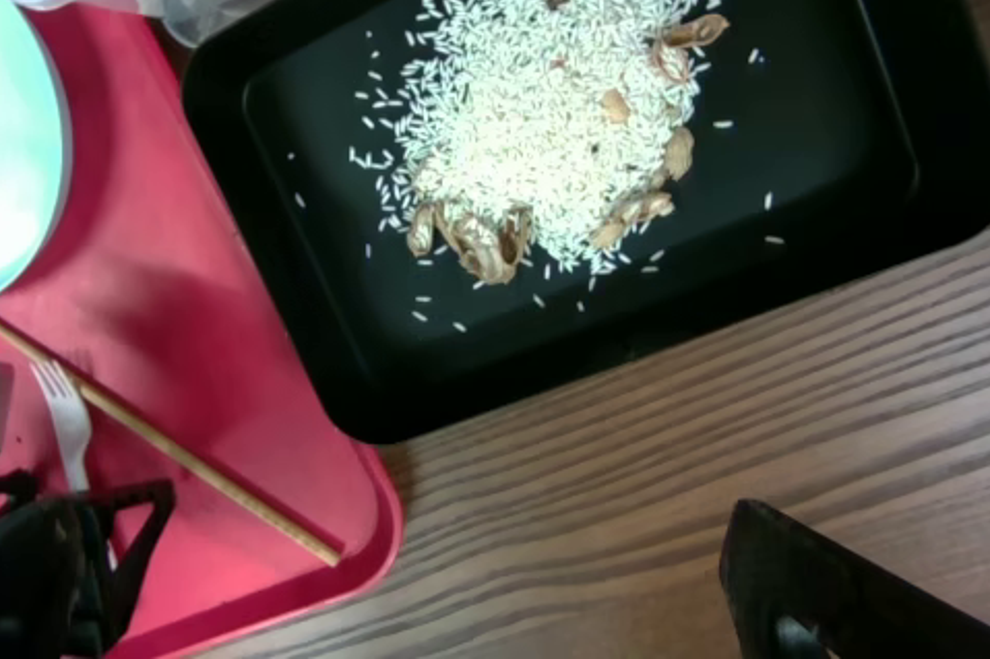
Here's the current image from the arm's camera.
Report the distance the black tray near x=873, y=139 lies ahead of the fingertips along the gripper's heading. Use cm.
19.4 centimetres

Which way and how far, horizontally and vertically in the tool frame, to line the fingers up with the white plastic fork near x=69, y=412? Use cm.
18.0 centimetres left, 14.0 centimetres down

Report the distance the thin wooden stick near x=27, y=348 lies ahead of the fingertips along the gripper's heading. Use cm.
24.0 centimetres

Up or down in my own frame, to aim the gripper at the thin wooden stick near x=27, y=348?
down

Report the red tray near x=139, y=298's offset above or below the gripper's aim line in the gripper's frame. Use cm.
7.8 centimetres down

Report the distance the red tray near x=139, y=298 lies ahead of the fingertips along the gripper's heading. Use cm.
23.7 centimetres

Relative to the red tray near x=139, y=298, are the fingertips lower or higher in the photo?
lower

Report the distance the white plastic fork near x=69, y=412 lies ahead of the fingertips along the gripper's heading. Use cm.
22.5 centimetres

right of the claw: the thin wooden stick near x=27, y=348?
nope

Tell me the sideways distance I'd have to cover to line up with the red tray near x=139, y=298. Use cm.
13.6 centimetres left

